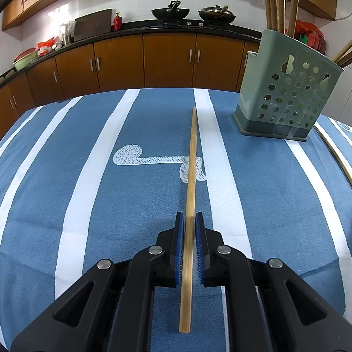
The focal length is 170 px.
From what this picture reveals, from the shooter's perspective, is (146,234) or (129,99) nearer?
(146,234)

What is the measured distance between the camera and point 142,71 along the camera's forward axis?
1.06 metres

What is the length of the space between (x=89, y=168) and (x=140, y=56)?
1.18m

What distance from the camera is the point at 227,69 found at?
106.6 centimetres

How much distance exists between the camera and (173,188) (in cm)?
14.8

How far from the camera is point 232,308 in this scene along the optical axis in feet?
0.13

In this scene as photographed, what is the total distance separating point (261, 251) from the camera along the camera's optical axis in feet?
0.36

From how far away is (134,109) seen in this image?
23.8 cm

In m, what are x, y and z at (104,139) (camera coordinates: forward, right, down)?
(0.193, -0.090, -0.046)

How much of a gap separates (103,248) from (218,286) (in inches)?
3.52

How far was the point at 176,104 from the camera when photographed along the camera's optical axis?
0.812ft

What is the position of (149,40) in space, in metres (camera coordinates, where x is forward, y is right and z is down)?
(0.870, -0.208, -0.935)

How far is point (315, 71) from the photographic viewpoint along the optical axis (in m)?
0.11

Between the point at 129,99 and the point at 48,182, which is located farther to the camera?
the point at 129,99

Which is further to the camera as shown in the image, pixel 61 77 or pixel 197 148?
pixel 61 77

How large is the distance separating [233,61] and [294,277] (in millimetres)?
1382

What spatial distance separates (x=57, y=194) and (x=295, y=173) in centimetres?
26.4

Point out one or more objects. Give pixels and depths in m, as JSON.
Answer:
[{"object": "holder", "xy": [284, 92], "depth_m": 0.149}, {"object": "tablecloth", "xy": [54, 189], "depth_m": 0.143}, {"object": "chopstick", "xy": [191, 173], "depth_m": 0.154}]
